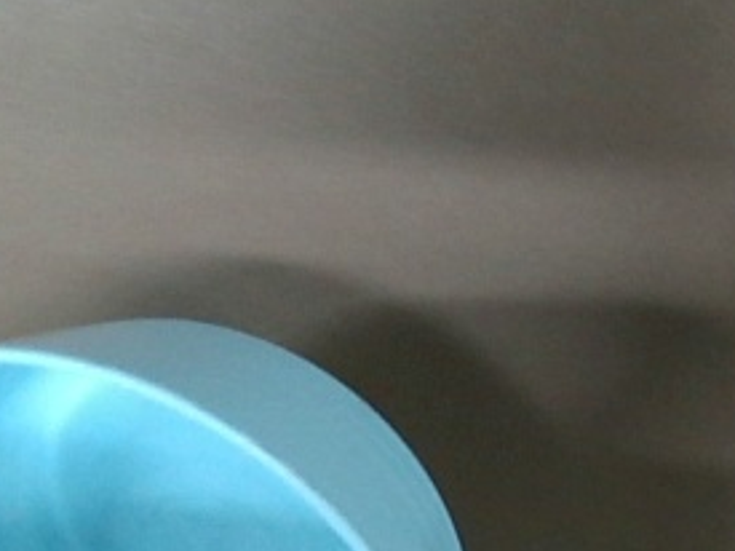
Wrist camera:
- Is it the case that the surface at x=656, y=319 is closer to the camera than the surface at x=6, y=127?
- yep
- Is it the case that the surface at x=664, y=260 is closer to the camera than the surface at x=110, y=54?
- yep
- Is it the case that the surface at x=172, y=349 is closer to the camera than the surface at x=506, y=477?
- yep
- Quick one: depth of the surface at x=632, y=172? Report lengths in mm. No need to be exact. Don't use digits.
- one hundred seventy-eight millimetres
